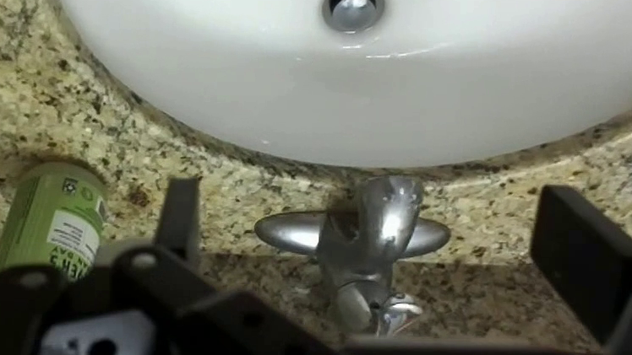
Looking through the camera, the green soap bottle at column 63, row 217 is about 421 millimeters away.
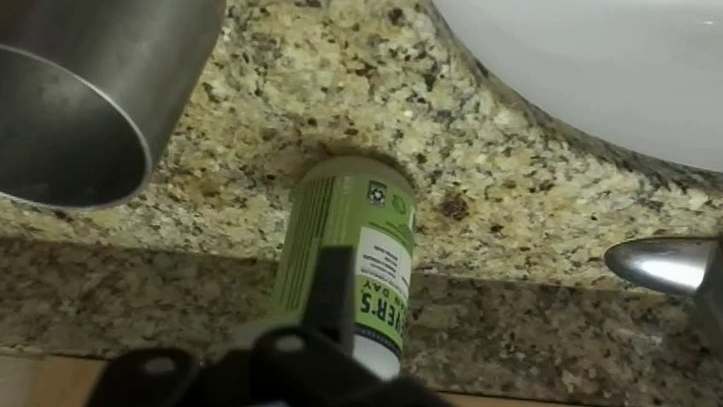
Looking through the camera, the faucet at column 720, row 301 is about 392 millimeters away.
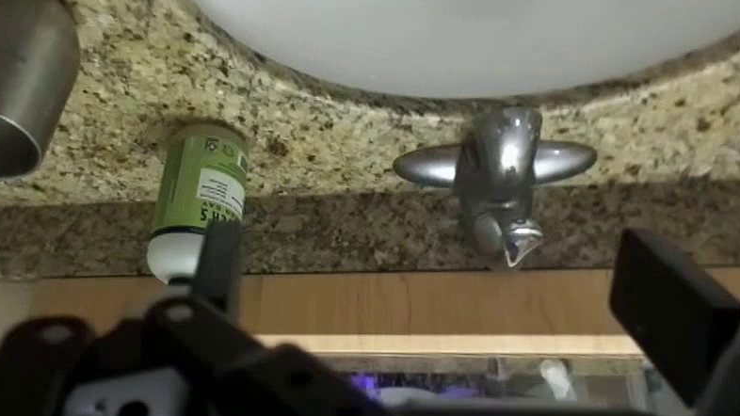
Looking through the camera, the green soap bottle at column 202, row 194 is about 515 millimeters away.
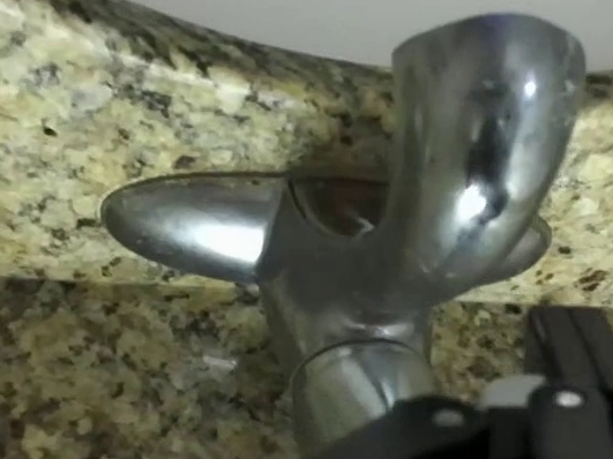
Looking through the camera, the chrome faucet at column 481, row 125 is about 168 millimeters away.
